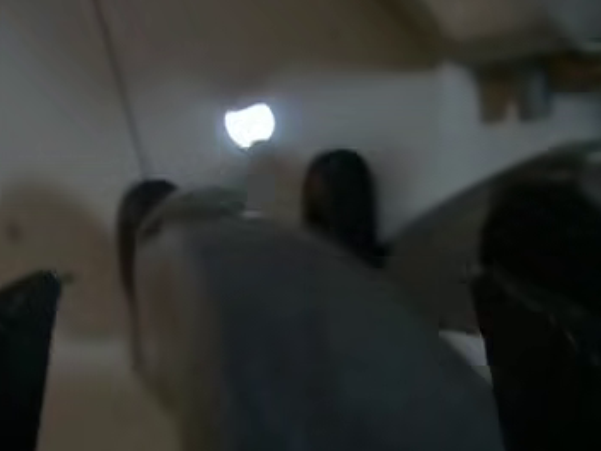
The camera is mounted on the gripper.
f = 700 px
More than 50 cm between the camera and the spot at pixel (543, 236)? no
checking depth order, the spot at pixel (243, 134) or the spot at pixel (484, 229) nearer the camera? Should be the spot at pixel (484, 229).
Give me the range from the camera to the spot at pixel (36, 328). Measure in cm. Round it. The spot at pixel (36, 328) sits about 10 cm away.
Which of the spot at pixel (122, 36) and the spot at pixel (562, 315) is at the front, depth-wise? That would be the spot at pixel (562, 315).
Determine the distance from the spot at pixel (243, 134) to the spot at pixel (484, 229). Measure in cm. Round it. Looks like 29 cm.
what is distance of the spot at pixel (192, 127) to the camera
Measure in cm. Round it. 60 cm or so.
